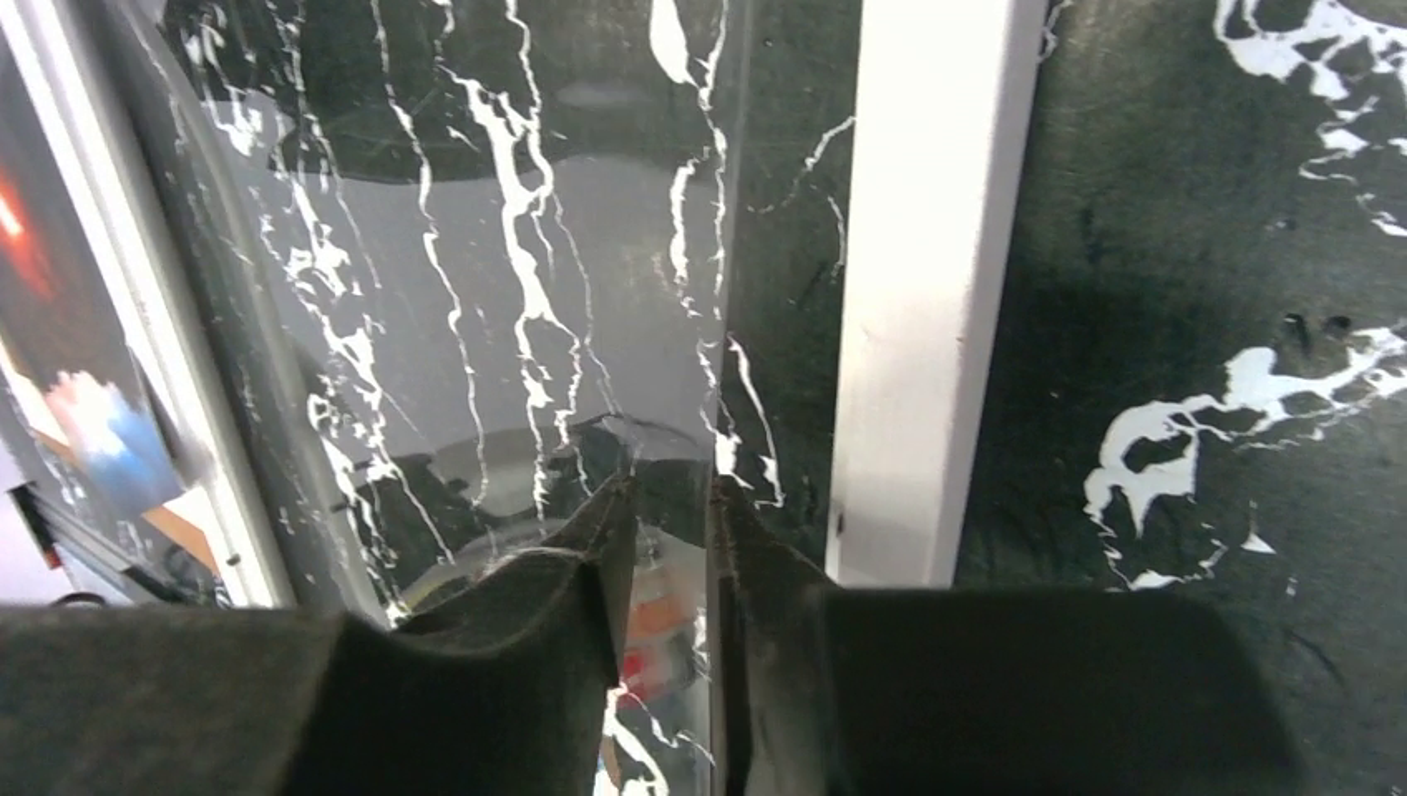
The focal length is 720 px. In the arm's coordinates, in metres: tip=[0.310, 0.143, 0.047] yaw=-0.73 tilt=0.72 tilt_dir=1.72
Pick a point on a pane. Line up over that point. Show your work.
Pane: pixel (1193, 423)
Where the gripper would land: (749, 427)
Error right in the picture ≈ 0.086 m
Error up in the picture ≈ 0.025 m
Picture right, in the arm's axes = (cos(yaw), sin(yaw)) = (cos(-0.73), sin(-0.73)) = (0.745, -0.667)
Picture up, in the arm's axes = (-sin(yaw), cos(yaw)) = (0.667, 0.745)
Move = error right × picture right + error up × picture up = 0.086 × (0.745, -0.667) + 0.025 × (0.667, 0.745) = (0.081, -0.039) m
Target = tip + move = (0.310, 0.143) + (0.081, -0.039) = (0.391, 0.104) m
Length of the move = √(0.081² + (-0.039)²) = 0.090 m
Already lined up (within 0.02 m)? 0.090 ≥ 0.02, so no
